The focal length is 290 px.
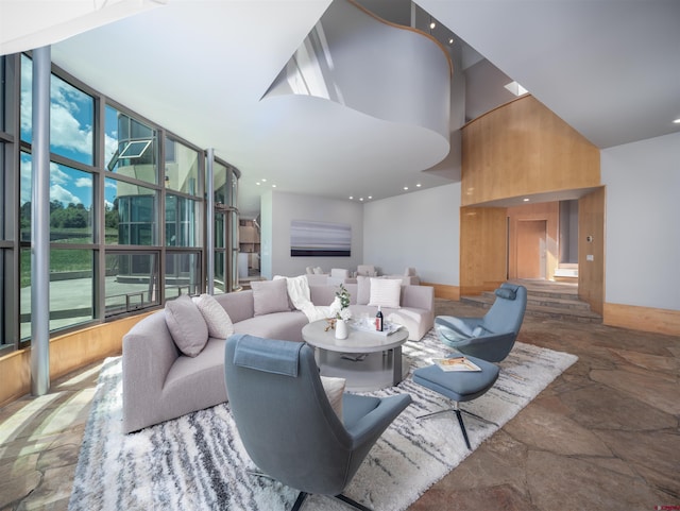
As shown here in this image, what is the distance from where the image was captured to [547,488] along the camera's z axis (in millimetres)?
1606

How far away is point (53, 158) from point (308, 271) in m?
5.82

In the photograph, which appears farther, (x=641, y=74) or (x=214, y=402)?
(x=641, y=74)

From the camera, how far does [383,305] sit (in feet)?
14.8

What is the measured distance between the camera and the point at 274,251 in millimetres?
8555

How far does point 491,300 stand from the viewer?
7.10m

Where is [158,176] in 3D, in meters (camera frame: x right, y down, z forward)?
(-2.77, -1.20, 4.43)

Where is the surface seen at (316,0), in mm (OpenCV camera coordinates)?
(-178, -1895, 2154)

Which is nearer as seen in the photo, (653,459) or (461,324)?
(653,459)

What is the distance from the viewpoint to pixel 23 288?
8.79 ft

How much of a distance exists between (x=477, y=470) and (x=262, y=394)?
4.77 ft

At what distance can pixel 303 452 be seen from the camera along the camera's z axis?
3.86 feet

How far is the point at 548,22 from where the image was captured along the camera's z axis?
2.33 meters

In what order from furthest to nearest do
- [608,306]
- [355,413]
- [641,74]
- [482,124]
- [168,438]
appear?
1. [482,124]
2. [608,306]
3. [641,74]
4. [168,438]
5. [355,413]

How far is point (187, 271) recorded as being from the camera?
5.19m

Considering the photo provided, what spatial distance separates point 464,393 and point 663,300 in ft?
16.3

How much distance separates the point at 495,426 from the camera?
2.14 metres

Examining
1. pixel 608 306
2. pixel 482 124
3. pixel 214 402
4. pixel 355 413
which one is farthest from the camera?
pixel 482 124

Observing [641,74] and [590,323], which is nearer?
[641,74]

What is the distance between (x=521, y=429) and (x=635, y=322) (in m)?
4.43

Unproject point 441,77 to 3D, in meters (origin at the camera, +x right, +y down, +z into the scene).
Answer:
(1.55, -2.72, 4.43)

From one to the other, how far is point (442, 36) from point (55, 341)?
1029cm

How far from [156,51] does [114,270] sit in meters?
2.64
